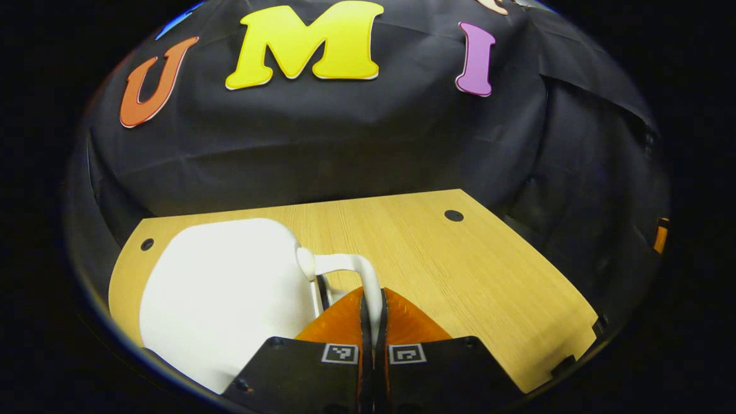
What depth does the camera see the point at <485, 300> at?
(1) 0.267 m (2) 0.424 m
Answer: 1
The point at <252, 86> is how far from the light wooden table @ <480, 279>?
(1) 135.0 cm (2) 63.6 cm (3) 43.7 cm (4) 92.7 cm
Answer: 2
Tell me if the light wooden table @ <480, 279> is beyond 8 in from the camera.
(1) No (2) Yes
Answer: 2
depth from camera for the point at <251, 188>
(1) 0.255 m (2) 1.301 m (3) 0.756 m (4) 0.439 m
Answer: 4
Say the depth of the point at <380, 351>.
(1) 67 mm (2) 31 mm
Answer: 1
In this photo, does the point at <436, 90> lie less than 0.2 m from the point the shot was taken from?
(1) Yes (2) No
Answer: 2
